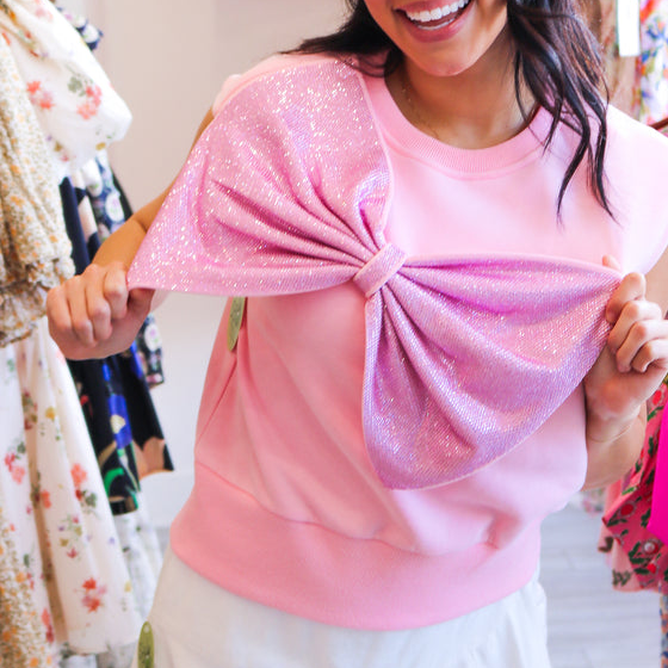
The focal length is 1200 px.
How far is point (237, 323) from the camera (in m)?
1.167
